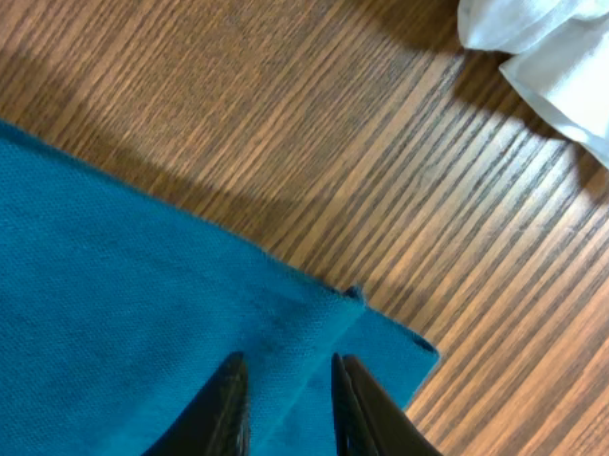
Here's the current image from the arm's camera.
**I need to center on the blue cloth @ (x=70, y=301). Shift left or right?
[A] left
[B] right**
A

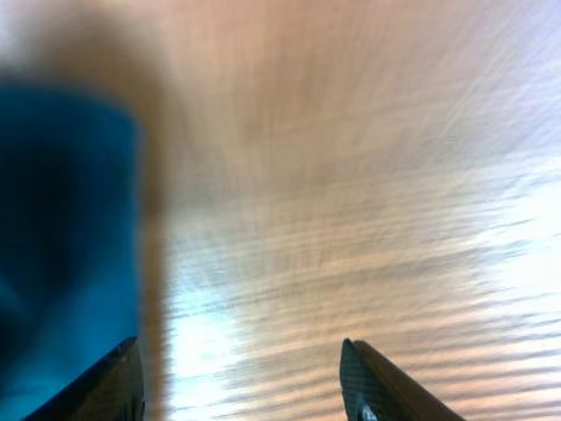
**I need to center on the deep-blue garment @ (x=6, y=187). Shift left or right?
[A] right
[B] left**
B

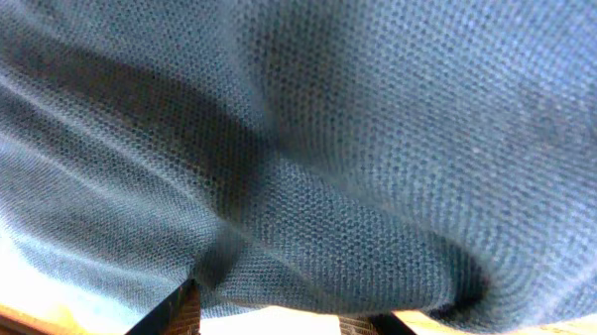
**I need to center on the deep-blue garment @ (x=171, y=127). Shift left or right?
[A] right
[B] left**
B

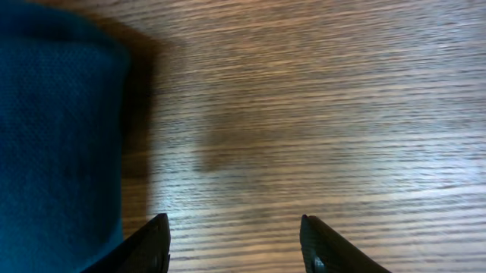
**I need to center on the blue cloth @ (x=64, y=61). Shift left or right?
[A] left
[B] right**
A

